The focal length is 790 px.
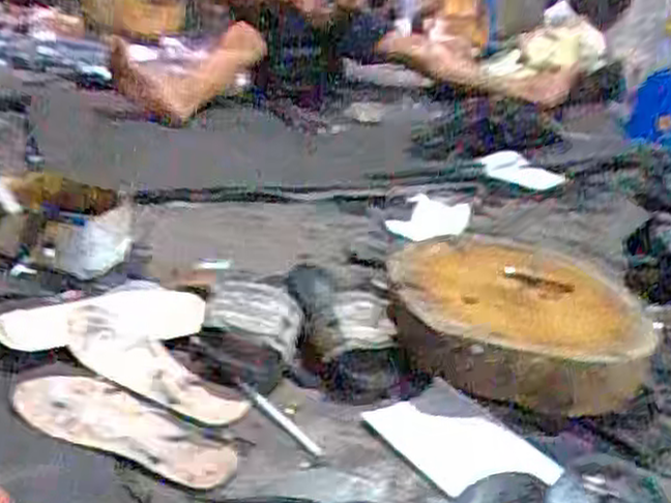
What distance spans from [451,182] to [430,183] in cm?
5.6

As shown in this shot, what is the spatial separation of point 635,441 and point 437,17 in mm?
1339

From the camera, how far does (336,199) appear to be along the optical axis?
1.489 meters

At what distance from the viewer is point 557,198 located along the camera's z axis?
5.392ft

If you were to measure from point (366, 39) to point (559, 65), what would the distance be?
0.522m

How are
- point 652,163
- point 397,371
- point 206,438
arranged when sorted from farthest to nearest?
point 652,163 → point 397,371 → point 206,438

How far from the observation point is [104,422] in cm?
80.4

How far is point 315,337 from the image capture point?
36.45 inches

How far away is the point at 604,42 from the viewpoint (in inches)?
80.05

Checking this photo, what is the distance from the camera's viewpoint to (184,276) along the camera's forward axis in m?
1.087

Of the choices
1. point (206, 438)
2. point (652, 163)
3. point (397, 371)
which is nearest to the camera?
point (206, 438)

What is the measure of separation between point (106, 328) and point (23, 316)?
93 mm

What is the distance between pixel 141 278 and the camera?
1090 mm

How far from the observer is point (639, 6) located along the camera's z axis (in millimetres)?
2048

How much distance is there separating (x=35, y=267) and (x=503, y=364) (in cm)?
66.4

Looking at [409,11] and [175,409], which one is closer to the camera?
[175,409]

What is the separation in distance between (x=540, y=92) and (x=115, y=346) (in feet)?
4.947

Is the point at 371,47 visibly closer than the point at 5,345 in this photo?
No

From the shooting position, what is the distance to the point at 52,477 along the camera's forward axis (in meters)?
0.725

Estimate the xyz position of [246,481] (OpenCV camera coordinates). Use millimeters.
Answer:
(-84, 219, 753)

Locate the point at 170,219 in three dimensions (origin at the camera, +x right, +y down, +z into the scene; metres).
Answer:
(-0.284, -0.054, 1.370)

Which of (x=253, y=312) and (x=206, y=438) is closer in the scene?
(x=206, y=438)

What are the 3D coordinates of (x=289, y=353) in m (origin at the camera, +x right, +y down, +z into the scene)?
(-0.054, 0.119, 0.924)
